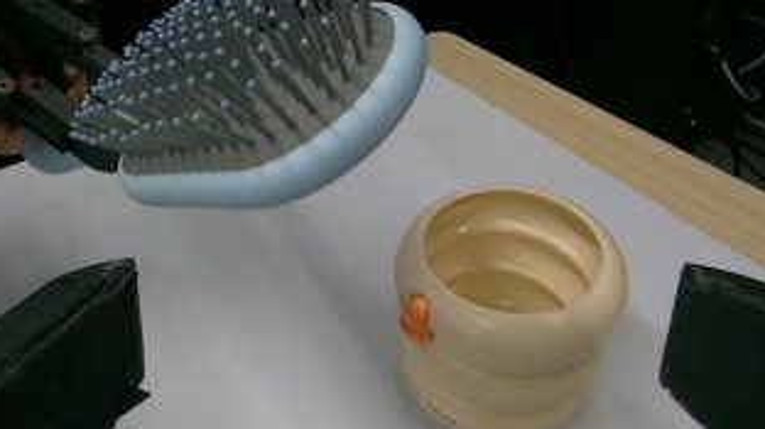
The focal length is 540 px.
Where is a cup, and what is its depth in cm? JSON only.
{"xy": [511, 285], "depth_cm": 29.1}
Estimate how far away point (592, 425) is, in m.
0.277
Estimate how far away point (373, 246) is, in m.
0.384
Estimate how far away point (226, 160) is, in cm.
13.8
